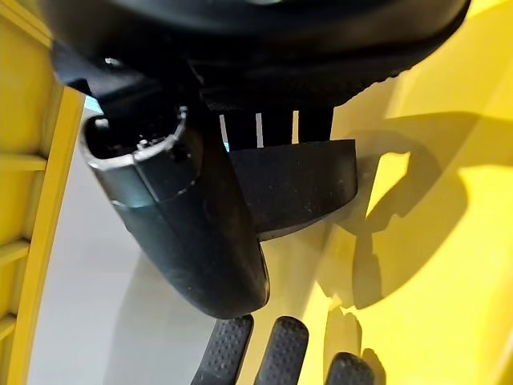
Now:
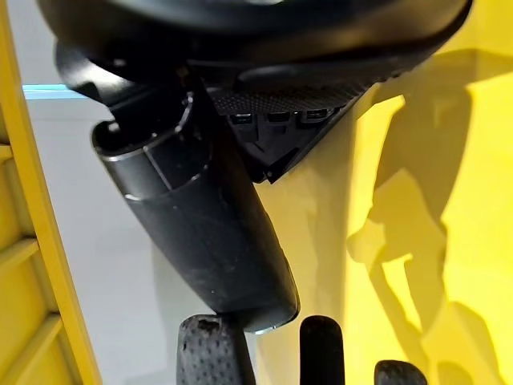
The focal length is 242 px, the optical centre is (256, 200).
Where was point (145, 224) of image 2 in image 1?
on the gripper
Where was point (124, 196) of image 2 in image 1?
on the gripper
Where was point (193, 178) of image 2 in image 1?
on the gripper
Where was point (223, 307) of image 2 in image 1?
on the gripper
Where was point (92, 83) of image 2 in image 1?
on the gripper
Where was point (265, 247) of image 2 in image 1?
on the gripper
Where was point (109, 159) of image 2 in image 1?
on the gripper
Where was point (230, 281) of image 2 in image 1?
on the gripper
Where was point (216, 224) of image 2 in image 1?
on the gripper
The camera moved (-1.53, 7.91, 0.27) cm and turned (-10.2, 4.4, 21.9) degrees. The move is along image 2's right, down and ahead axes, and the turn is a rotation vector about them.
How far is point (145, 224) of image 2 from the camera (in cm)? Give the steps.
Same point in image 1: it moves with the camera, so can't triangulate
Estimated depth ~ 6.0 cm
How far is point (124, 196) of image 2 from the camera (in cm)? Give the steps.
Same point in image 1: it moves with the camera, so can't triangulate
Estimated depth ~ 5.5 cm
